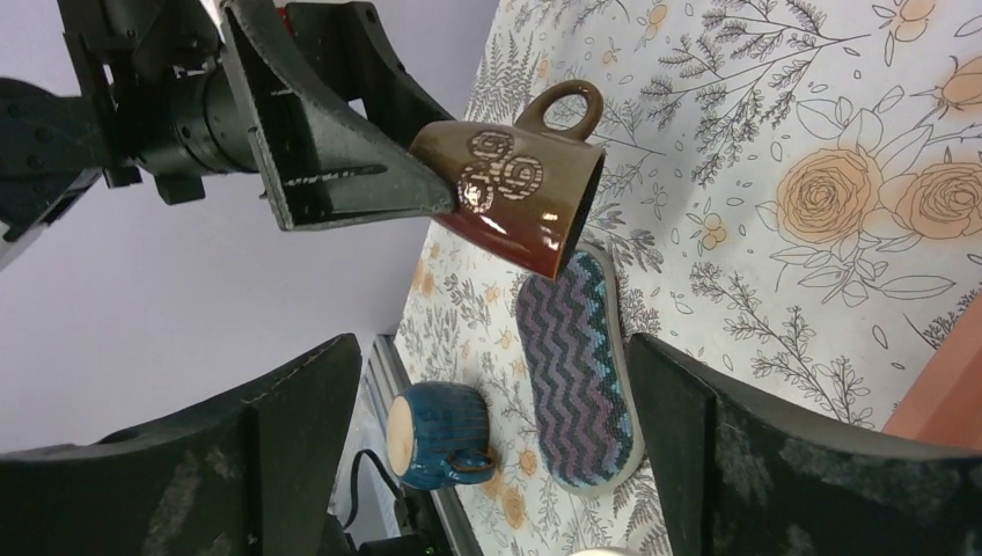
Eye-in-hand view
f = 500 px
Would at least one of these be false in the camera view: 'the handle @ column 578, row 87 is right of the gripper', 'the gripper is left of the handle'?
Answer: no
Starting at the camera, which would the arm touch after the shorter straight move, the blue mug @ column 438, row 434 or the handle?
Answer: the handle
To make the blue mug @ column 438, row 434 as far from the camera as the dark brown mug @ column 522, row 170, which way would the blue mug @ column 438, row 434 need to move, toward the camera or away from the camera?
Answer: toward the camera
